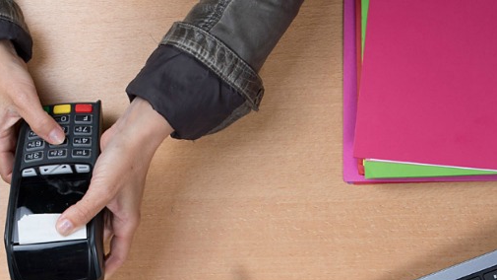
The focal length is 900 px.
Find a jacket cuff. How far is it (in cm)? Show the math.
Position in the image: (188, 94)
Edge pixels: (141, 69), (237, 119)
Size in pixels = √((237 - 141)² + (119 - 69)²) = 108 px
True size ≈ 8.9 cm
Depth = focal length · true size / size in pixels = 900 · 8.9 / 108 = 74.2 cm
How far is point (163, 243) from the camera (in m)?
0.81
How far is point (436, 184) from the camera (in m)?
0.78
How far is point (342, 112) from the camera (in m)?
0.79
